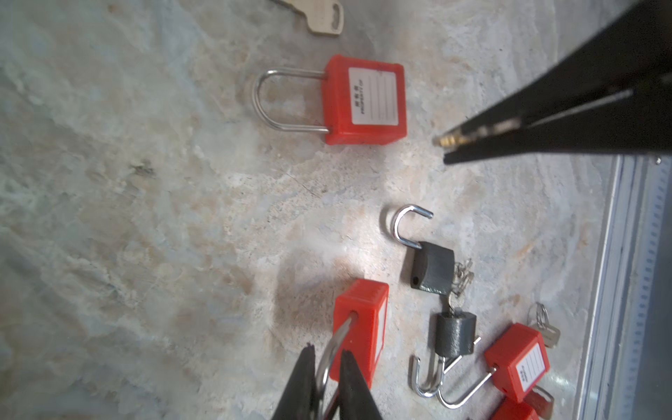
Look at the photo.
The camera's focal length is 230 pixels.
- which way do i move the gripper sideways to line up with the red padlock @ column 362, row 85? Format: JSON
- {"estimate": "right"}
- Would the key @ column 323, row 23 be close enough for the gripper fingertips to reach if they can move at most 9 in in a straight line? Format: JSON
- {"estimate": true}
